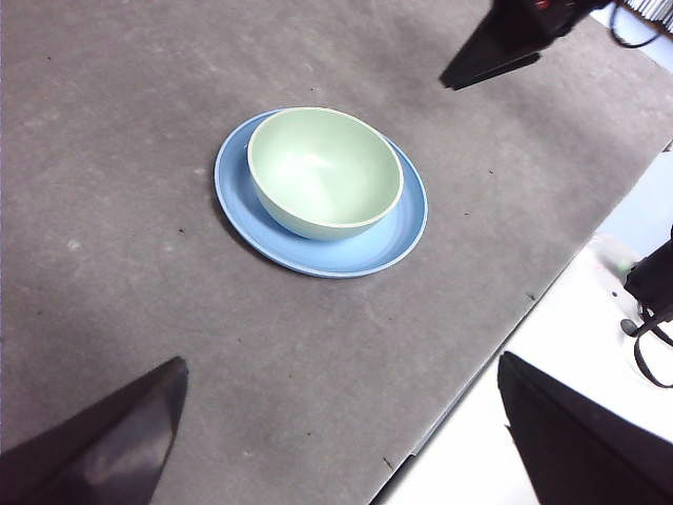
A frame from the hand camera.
- When you look at this photo, can you tell me which of the two, the spot at 252,76 or the spot at 69,483, is positioned farther away from the camera that took it? Answer in JSON.
- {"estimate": "spot at 252,76"}
- What depth would a depth sensor at the camera report for the spot at 136,206, in centimeters? Answer in JSON.
- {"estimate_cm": 40.5}
- As seen in the photo, which lies farther from the camera: the spot at 322,403 or the spot at 521,77? Answer in JSON.
- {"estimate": "spot at 521,77"}
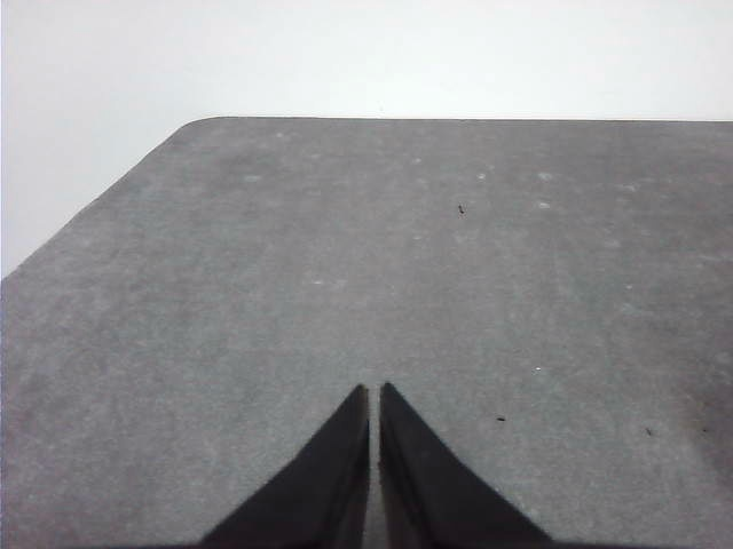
- When you look at this photo, can you tell me which of the two, the spot at 628,340 or the spot at 394,109, is positioned farther away from the camera that took it? Answer in JSON.
- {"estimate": "spot at 394,109"}
- What depth would a depth sensor at the camera report for the spot at 432,525, in centimeters? Answer in JSON.
- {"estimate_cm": 7.0}
- As seen in the photo, which lies farther from the camera: the spot at 325,40 or the spot at 149,387? Answer in JSON.
- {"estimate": "spot at 325,40"}
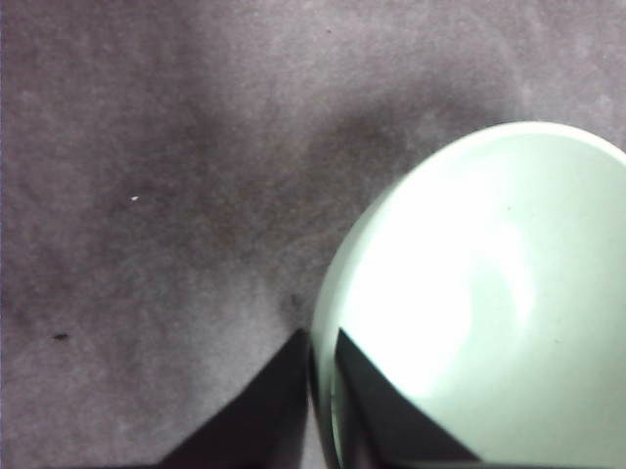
- When you look at this photo, can you tell me which of the two, the spot at 165,341 or the spot at 495,253, is positioned farther away from the camera that took it? Answer in JSON.
- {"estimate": "spot at 495,253"}
- What depth would a depth sensor at the camera report for the spot at 28,117, in centimeters? Answer in JSON.
- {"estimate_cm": 13.3}
- As seen in the photo, which lies farther from the camera: the spot at 549,54 or the spot at 287,91? Answer in JSON.
- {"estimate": "spot at 549,54"}
